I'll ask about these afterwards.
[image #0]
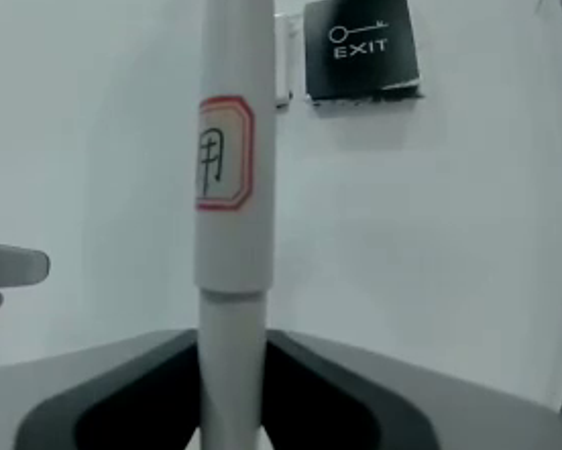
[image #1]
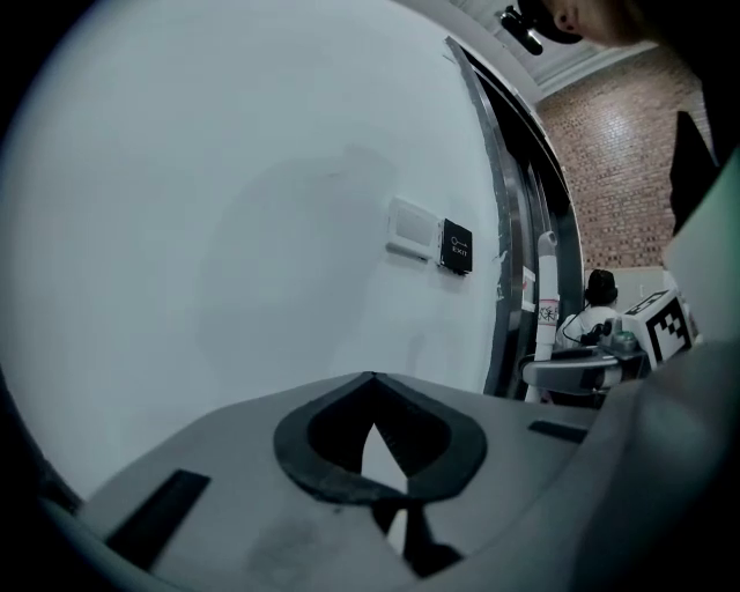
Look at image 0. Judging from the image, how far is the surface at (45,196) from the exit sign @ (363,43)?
Approximately 0.512 m
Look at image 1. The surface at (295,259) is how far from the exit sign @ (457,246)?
Approximately 0.271 m
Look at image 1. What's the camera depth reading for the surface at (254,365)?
Approximately 0.176 m
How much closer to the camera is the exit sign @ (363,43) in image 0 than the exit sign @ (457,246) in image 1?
0.090 m
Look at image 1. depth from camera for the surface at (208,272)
Approximately 0.156 m
